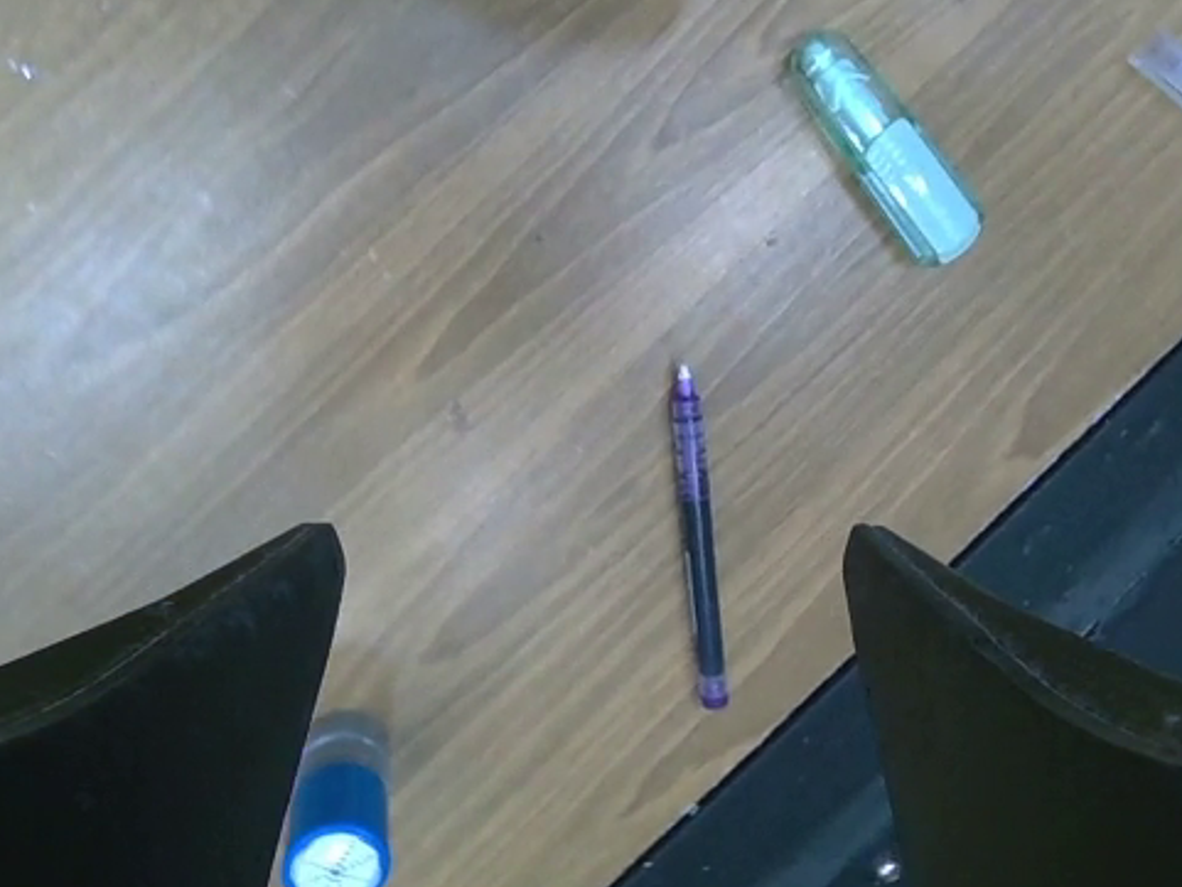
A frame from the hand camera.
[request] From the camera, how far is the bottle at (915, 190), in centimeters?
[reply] 30.5 centimeters
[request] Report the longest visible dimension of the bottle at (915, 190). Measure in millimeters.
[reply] 85 millimeters
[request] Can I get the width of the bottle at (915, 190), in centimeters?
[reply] 2.6 centimeters
